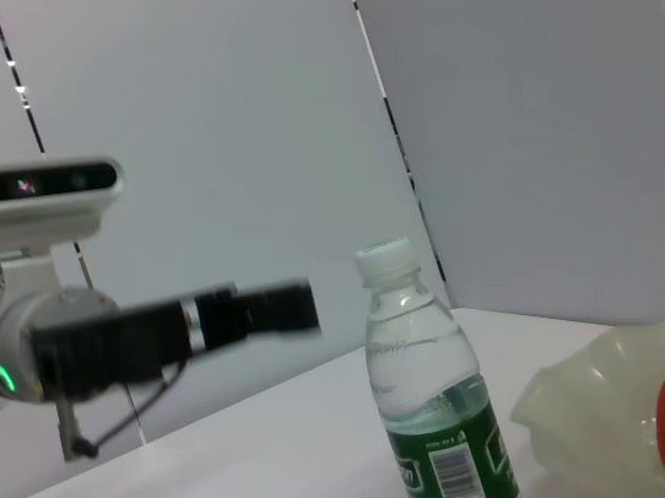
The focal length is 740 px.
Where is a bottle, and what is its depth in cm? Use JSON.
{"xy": [428, 388], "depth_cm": 39.1}
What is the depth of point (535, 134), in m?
0.712
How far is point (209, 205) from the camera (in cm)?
85.5
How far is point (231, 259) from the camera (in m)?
0.862
